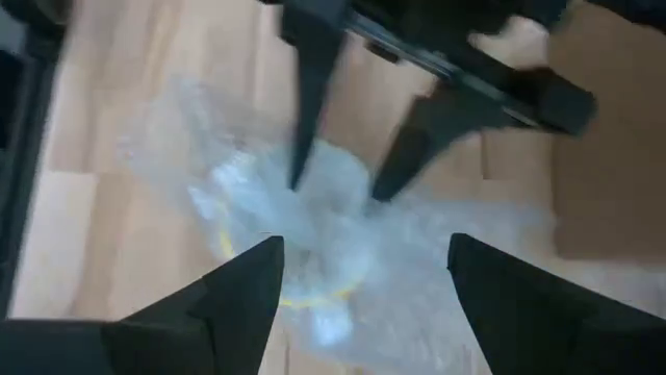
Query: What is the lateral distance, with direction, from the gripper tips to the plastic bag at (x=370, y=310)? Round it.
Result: 2 cm to the right to line up with the plastic bag at (x=370, y=310).
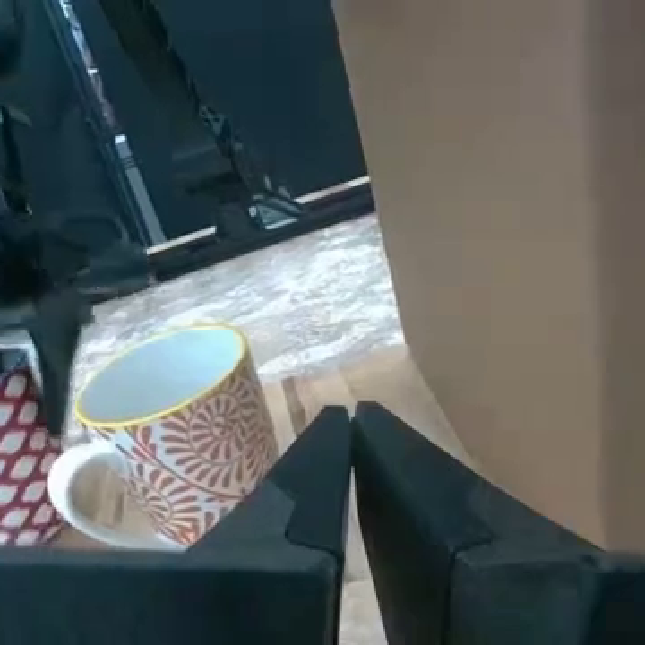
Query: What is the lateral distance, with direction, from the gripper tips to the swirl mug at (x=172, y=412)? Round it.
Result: 6 cm to the left to line up with the swirl mug at (x=172, y=412).
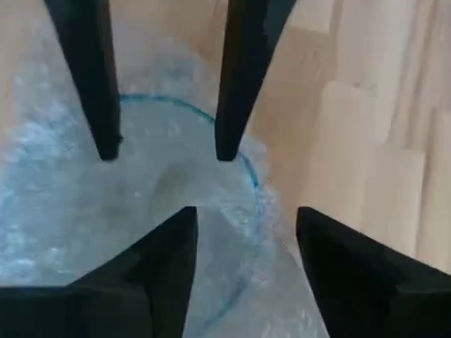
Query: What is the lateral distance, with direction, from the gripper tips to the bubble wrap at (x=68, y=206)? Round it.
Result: 11 cm to the left to line up with the bubble wrap at (x=68, y=206).
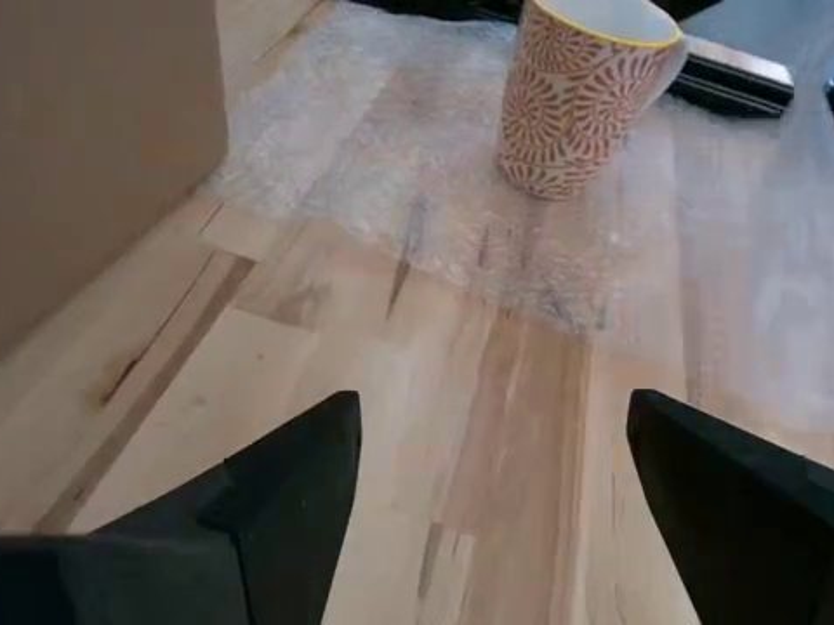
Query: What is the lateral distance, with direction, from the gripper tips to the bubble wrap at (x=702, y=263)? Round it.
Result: 15 cm to the right to line up with the bubble wrap at (x=702, y=263).
